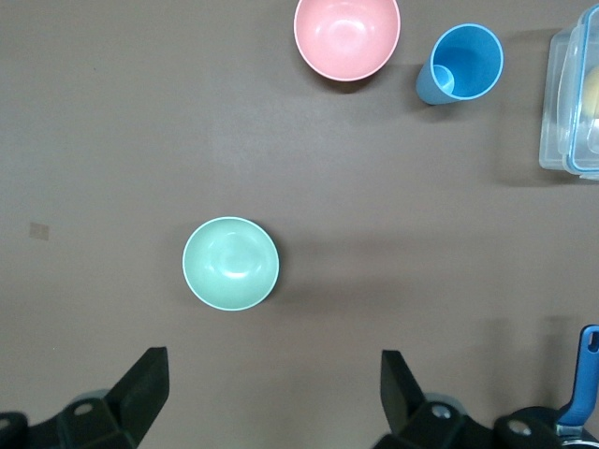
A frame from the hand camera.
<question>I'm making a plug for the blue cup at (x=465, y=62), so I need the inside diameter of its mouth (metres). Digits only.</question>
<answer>0.076</answer>
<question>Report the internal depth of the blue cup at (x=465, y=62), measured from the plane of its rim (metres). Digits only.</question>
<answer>0.100</answer>
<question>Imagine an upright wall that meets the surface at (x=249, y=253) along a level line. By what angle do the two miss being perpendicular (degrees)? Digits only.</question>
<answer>6</answer>
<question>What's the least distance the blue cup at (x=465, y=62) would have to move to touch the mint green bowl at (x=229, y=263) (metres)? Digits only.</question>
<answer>0.284</answer>
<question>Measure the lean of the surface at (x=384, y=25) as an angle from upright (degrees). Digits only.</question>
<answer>57</answer>
